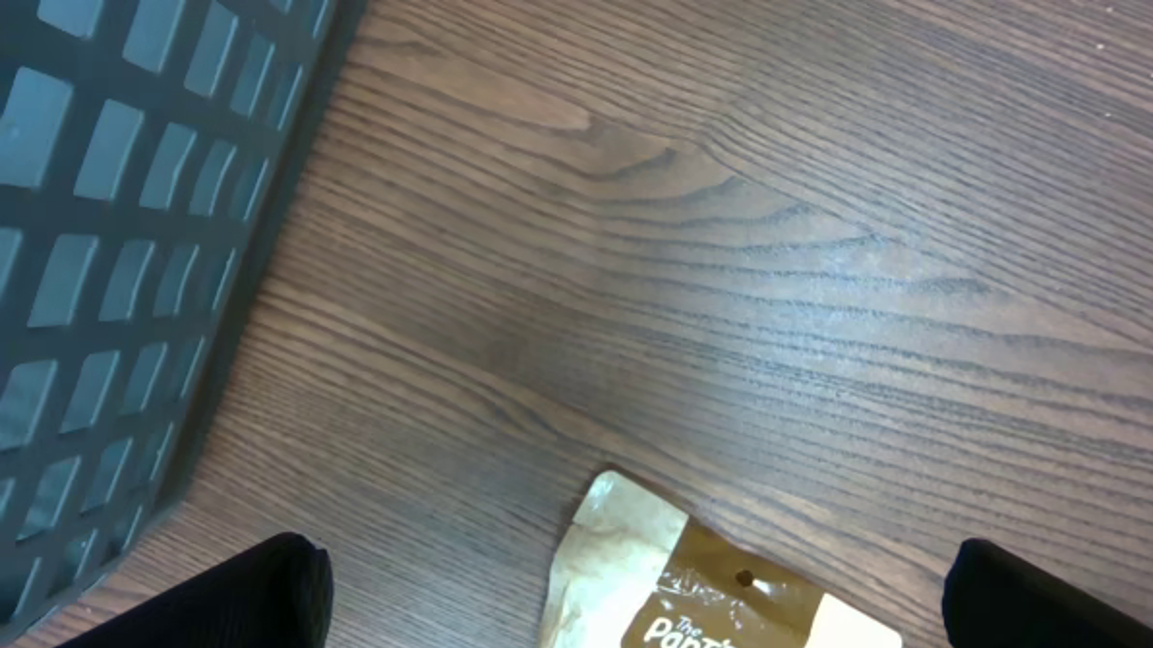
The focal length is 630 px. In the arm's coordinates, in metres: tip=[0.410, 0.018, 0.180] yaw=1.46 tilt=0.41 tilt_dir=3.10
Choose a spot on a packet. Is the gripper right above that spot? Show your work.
Packet: at (681, 618)
Spot straight below the gripper: (633, 407)
Gap right in the image ≈ 0.022 m
Gap up in the image ≈ -0.086 m
Image right, in the arm's axes = (cos(yaw), sin(yaw)) = (cos(1.46), sin(1.46)) = (0.111, 0.994)
Image up, in the arm's axes = (-sin(yaw), cos(yaw)) = (-0.994, 0.111)
Move = gap right × image right + gap up × image up = 0.022 × (0.111, 0.994) + (-0.086) × (-0.994, 0.111) = (0.088, 0.012) m
Target = tip + move = (0.410, 0.018) + (0.088, 0.012) = (0.498, 0.030) m
Distance to move = √(0.088² + 0.012²) = 0.089 m
Lined up (within 0.02 m)? 0.089 ≥ 0.02, so no
